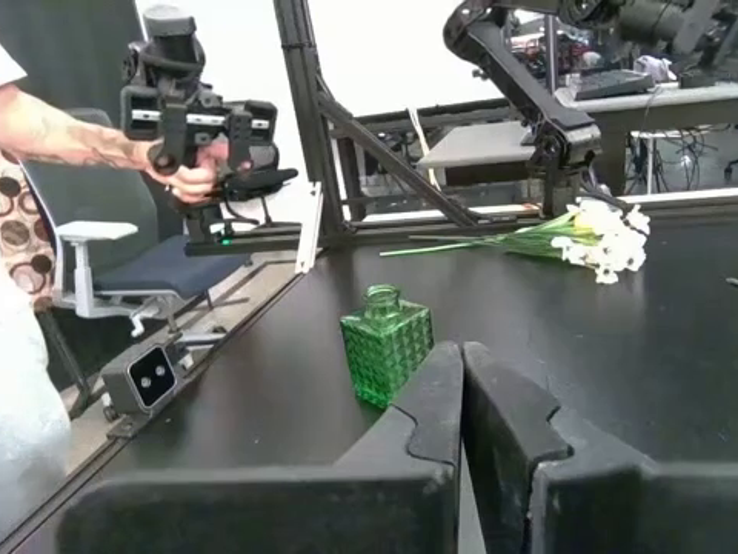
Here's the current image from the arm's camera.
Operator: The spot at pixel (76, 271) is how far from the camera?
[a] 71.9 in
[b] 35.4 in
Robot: a
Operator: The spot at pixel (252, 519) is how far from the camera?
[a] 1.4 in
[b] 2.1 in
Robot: a
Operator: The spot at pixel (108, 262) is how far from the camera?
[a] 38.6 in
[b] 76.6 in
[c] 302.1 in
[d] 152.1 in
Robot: b
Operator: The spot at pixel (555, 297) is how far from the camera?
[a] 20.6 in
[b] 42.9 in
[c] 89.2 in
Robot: a
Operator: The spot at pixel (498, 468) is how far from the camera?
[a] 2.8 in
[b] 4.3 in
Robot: a
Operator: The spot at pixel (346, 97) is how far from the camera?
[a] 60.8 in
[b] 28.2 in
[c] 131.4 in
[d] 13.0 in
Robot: c
